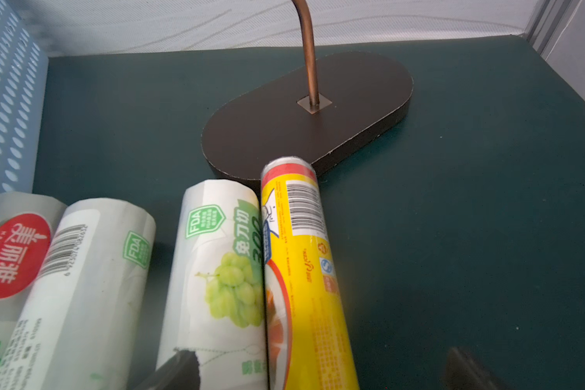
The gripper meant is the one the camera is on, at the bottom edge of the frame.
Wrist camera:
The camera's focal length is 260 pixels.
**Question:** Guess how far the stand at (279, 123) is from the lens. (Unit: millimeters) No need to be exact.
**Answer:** 252mm

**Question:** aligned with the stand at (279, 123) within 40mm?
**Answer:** no

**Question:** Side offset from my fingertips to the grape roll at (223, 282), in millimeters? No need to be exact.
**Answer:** left by 53mm

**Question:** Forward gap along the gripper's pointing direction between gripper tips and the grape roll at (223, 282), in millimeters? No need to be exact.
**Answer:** 44mm

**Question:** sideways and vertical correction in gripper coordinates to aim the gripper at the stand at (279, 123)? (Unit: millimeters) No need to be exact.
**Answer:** left by 41mm and up by 52mm

